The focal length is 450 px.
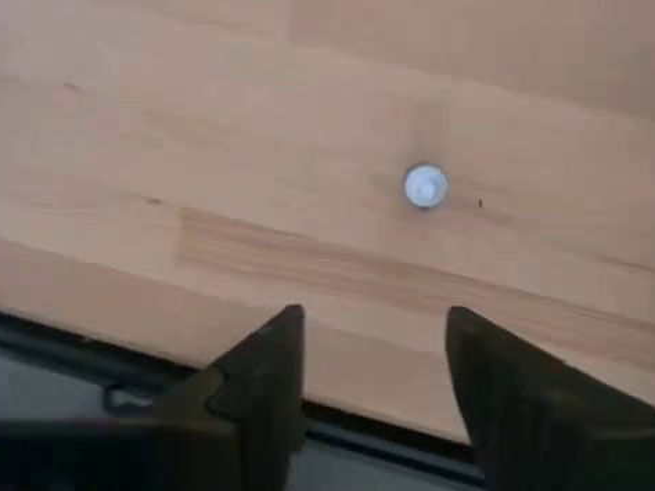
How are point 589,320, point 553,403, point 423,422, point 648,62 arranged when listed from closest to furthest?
point 553,403
point 648,62
point 589,320
point 423,422

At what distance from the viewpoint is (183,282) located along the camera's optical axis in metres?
0.260

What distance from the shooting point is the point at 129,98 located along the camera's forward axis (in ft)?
0.784

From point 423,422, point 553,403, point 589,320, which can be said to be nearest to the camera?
point 553,403

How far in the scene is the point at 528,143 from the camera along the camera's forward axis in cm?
21.5

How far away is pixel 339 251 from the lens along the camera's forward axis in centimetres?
24.2

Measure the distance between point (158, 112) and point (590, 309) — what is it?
249 mm

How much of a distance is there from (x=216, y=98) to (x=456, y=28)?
0.404 feet

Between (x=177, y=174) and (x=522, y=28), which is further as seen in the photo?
(x=177, y=174)

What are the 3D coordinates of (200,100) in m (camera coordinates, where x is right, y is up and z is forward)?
(-0.066, 0.076, 0.234)

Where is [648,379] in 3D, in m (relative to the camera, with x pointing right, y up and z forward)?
(0.171, -0.071, 0.232)

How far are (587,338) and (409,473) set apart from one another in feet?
0.414

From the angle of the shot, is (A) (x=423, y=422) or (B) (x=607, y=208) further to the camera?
(A) (x=423, y=422)

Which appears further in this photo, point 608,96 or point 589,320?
point 589,320

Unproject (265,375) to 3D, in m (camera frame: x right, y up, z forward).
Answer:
(-0.009, -0.019, 0.065)

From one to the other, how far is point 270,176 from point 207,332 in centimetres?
10.1

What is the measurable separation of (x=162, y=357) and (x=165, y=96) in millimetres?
152

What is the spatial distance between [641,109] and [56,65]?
0.972 feet

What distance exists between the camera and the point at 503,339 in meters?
0.081

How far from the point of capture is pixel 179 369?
0.273m

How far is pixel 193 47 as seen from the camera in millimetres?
228

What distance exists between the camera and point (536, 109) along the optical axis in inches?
8.30

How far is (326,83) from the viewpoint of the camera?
223 millimetres
